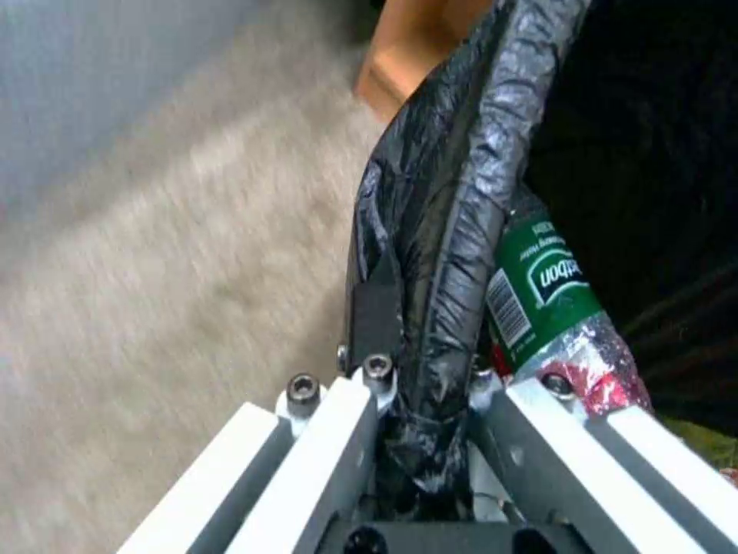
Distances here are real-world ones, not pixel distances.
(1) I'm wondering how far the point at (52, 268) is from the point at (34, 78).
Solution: Around 5.4 in.
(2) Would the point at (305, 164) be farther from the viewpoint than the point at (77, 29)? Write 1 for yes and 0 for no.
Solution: 1
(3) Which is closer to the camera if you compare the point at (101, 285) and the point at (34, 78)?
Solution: The point at (34, 78) is the nearer one.
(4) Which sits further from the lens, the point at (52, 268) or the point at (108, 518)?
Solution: The point at (52, 268) lies farther out.
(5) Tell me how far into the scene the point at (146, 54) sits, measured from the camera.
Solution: About 16.1 in from the camera.
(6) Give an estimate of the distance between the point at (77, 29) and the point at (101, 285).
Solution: ~7.0 in
